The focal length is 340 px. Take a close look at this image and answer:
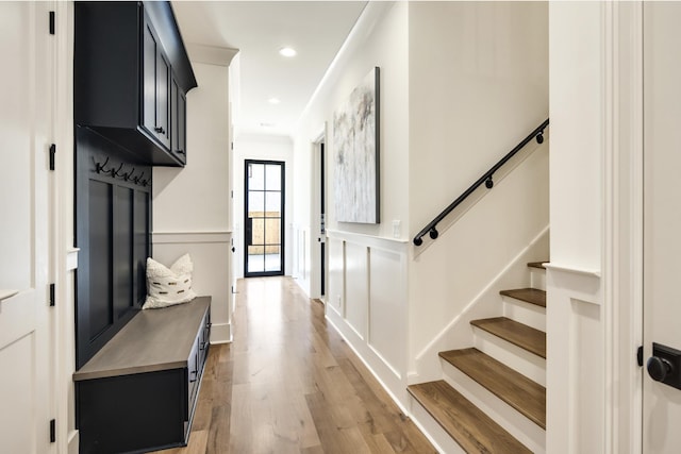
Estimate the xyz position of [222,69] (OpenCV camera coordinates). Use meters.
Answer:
(-1.11, -1.48, 3.24)

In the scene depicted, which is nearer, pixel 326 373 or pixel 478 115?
pixel 478 115

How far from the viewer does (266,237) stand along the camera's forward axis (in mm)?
6809

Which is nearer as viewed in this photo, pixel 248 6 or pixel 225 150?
pixel 248 6

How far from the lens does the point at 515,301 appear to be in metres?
2.19

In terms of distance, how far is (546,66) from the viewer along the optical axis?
234 centimetres

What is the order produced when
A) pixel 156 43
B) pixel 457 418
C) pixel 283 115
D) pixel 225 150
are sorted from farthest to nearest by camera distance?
1. pixel 283 115
2. pixel 225 150
3. pixel 156 43
4. pixel 457 418

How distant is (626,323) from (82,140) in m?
2.37

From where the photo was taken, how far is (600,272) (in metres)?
0.98

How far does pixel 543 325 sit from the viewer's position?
199cm

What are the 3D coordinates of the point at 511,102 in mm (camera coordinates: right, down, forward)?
(1137, -829, 2293)

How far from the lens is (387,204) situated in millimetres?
2434

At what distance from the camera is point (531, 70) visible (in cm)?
232

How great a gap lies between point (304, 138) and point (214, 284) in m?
2.89

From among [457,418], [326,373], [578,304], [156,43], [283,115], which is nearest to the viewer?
[578,304]

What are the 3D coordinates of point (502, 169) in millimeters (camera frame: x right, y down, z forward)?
(1071, -379, 2273)

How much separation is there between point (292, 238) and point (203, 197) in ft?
11.3

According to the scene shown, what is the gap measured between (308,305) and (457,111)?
328 cm

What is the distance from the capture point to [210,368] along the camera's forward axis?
9.09 ft

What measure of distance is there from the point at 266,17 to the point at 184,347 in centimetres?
242

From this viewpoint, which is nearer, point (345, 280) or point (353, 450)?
point (353, 450)

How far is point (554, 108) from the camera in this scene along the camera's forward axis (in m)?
1.17

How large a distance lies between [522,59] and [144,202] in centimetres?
310
